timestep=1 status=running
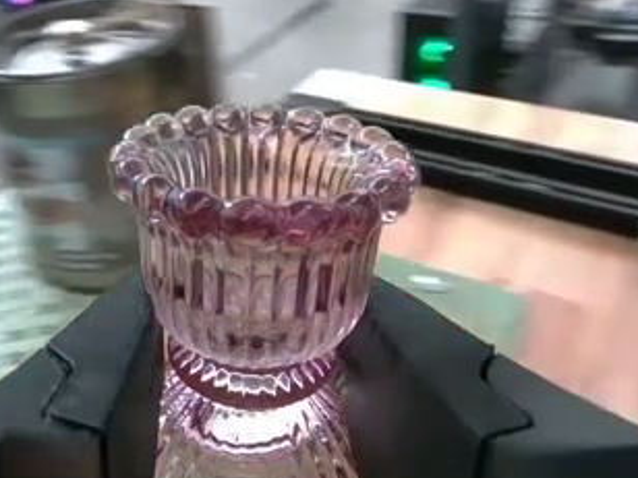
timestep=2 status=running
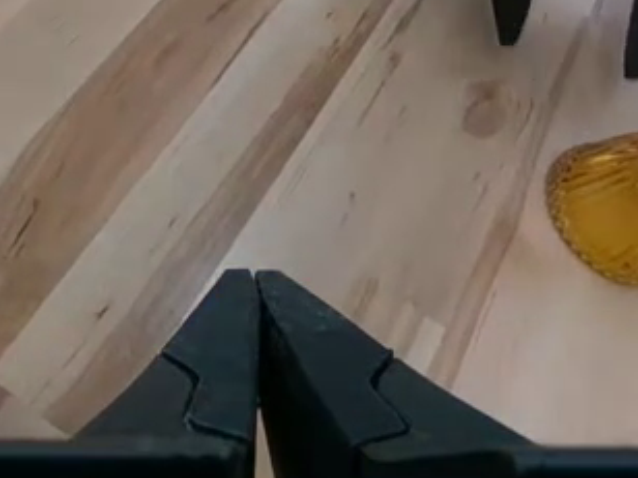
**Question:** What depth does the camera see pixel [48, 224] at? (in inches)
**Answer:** 9.3

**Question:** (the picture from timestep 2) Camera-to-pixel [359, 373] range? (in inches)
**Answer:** 2.9

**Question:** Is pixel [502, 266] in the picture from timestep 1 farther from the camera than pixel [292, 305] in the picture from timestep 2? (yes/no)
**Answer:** yes

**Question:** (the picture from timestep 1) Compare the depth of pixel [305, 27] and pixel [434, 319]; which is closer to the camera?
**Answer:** pixel [434, 319]

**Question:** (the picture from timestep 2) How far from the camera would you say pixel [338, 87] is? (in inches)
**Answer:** 12.2

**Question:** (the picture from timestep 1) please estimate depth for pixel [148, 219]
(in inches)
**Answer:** 3.2

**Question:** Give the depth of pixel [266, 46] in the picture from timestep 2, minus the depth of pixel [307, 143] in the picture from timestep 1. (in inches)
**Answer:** 8.0

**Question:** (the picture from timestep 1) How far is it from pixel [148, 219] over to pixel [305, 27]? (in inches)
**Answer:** 138.7

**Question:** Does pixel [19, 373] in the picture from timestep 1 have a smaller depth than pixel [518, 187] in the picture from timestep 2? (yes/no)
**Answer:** yes

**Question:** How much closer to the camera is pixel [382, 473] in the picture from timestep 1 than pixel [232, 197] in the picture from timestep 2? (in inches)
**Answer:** 7.2

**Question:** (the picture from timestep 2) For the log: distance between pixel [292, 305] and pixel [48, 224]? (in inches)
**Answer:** 6.9

